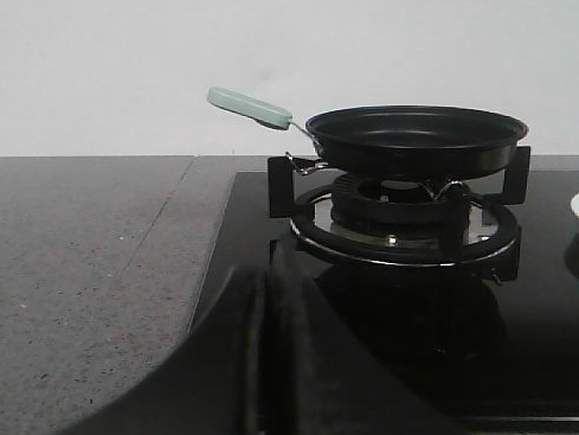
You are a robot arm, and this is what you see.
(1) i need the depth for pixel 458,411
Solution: Roughly 263 millimetres from the viewpoint.
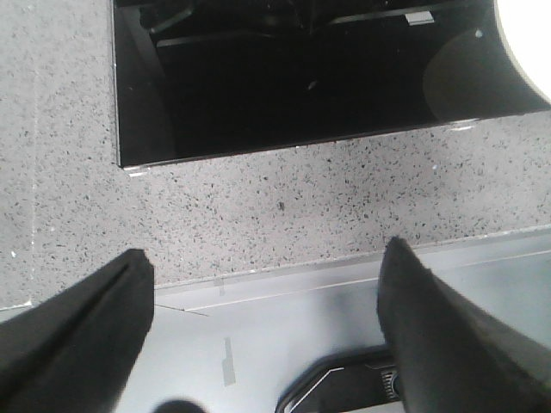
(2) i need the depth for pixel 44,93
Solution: Roughly 318 millimetres from the viewpoint.
